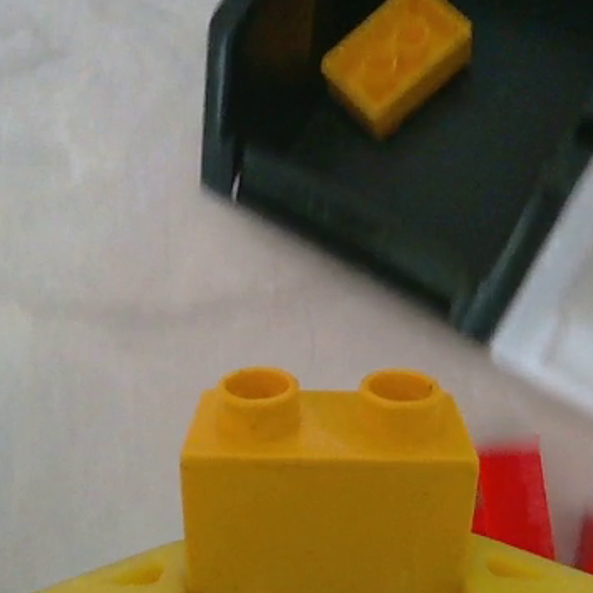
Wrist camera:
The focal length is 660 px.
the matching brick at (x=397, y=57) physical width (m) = 0.038
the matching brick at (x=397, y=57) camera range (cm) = 24.9
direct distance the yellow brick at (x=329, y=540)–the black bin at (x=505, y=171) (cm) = 20.8
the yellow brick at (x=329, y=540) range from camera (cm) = 7.4
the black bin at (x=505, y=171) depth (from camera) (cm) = 25.1
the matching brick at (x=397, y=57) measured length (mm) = 54
